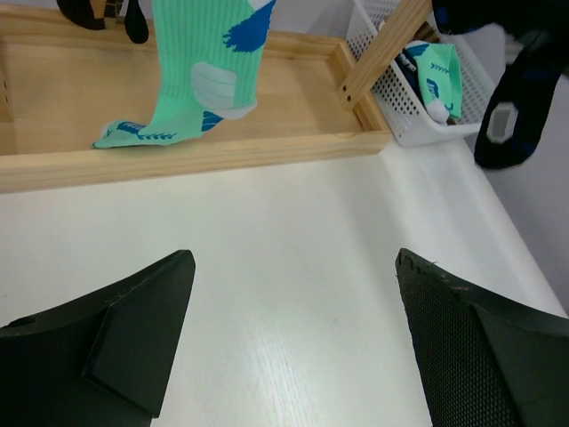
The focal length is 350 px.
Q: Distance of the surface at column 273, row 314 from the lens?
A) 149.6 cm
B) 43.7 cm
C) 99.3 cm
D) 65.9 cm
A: B
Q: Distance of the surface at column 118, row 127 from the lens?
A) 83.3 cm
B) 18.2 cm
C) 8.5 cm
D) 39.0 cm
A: D
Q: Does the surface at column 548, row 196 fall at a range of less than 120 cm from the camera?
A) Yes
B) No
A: A
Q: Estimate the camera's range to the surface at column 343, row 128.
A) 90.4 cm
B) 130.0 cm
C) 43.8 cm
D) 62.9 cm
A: D
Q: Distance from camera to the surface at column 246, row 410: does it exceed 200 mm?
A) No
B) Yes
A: B
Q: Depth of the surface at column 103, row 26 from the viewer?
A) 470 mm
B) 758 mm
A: A
